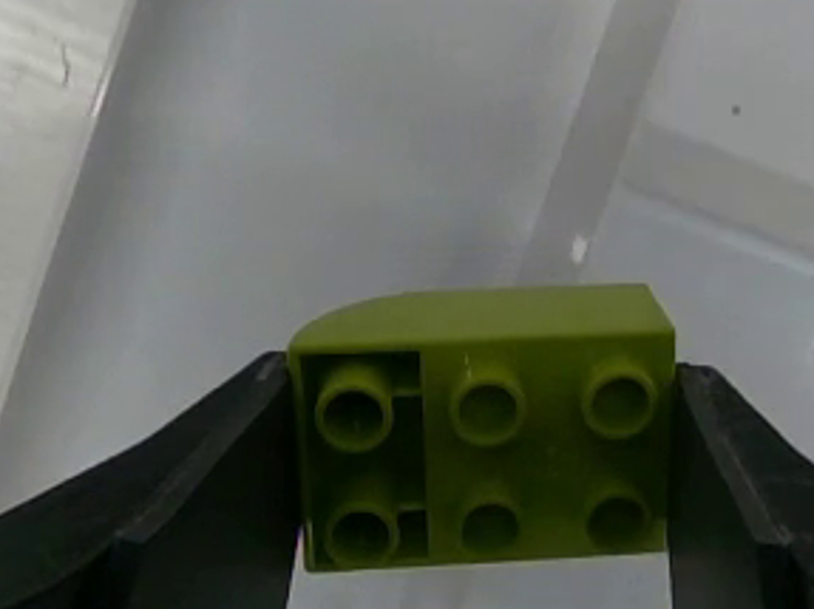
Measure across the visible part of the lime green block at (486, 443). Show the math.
True size ≈ 3.5 cm
Edge pixels: (478, 292), (493, 558)
Size in the image = √((493 - 478)² + (558 - 292)²) = 266 px
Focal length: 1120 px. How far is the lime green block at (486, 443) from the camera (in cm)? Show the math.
Depth = focal length · true size / size in the image = 1120 · 3.5 / 266 = 14.7 cm
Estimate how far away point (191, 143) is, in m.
0.247
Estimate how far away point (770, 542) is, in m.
0.084
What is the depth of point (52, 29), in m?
0.236
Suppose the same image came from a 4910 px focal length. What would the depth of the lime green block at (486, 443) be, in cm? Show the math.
Depth = focal length · true size / size in the image = 4910 · 3.5 / 266 = 64.6 cm
